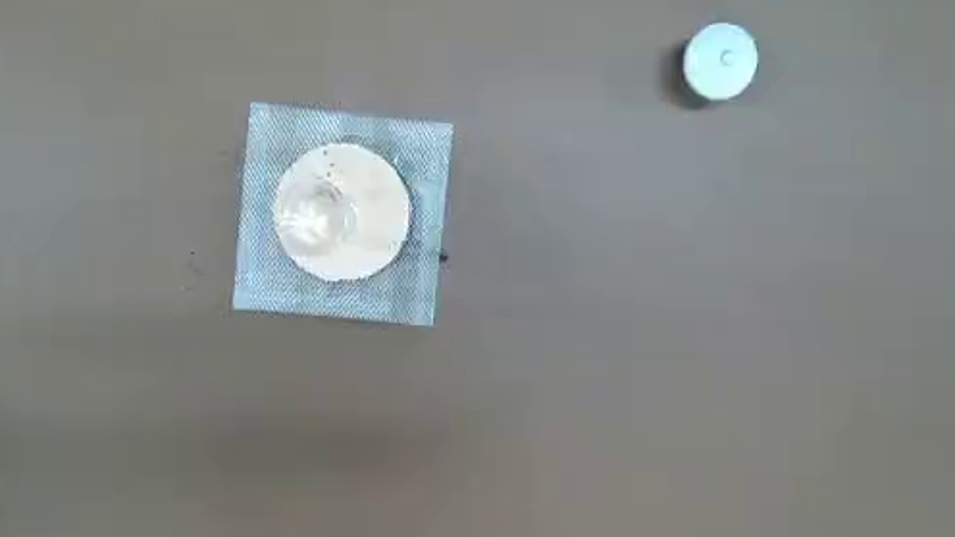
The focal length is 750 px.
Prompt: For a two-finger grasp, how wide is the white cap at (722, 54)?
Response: 5.1 centimeters

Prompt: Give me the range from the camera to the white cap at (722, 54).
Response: 52.3 centimeters

